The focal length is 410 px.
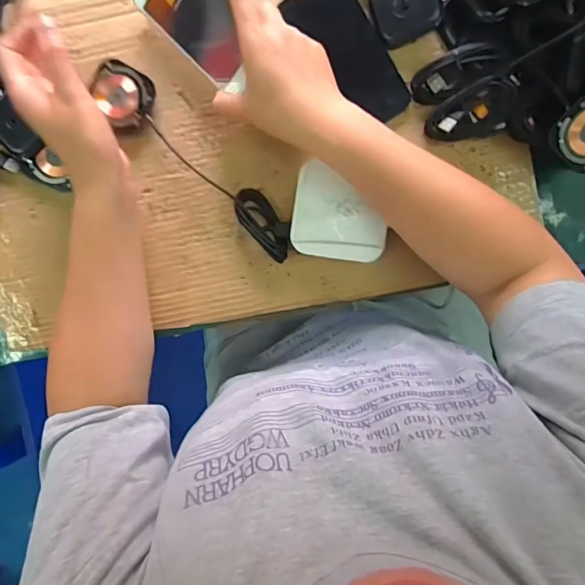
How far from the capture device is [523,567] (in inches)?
7.84

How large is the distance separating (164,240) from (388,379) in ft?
0.83

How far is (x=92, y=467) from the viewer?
0.31 m

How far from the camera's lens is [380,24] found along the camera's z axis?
386mm

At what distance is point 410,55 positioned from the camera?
0.39 metres

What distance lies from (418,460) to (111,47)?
1.468 feet

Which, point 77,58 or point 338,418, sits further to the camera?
point 77,58

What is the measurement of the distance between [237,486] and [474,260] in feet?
0.82

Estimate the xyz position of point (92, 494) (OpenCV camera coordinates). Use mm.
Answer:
(-141, 142, 289)

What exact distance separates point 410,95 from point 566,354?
268 mm

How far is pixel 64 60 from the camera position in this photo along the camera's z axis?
0.30 meters

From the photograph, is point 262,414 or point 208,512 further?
point 262,414

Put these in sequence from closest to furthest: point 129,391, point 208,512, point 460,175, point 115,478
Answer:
point 208,512 → point 115,478 → point 460,175 → point 129,391

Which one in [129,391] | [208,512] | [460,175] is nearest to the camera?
[208,512]

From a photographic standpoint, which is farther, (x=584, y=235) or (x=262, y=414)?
(x=584, y=235)

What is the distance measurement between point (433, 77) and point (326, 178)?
0.457ft

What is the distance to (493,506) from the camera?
0.746 ft

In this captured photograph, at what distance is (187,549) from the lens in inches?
9.66

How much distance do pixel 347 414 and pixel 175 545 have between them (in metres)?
0.14

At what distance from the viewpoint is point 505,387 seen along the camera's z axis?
0.29 metres

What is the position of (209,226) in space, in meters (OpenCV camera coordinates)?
(-0.083, -0.066, 0.409)

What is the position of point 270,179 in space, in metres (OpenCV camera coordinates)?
(-0.022, -0.112, 0.407)

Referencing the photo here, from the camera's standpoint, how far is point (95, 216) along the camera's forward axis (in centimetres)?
33.5
